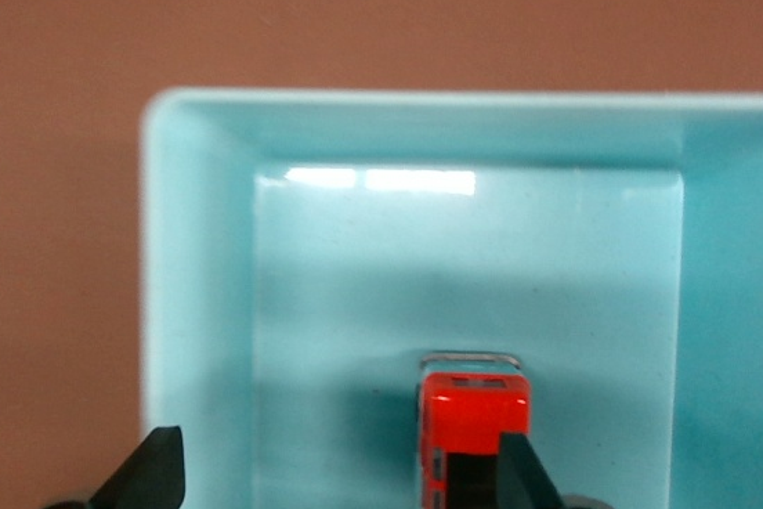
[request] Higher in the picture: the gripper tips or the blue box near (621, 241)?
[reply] The blue box near (621, 241)
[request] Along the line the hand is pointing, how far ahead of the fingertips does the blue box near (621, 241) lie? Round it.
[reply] Approximately 12 cm
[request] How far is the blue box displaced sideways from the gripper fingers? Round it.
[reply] 14 cm right
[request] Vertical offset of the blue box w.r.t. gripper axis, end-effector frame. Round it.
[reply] 5 cm up
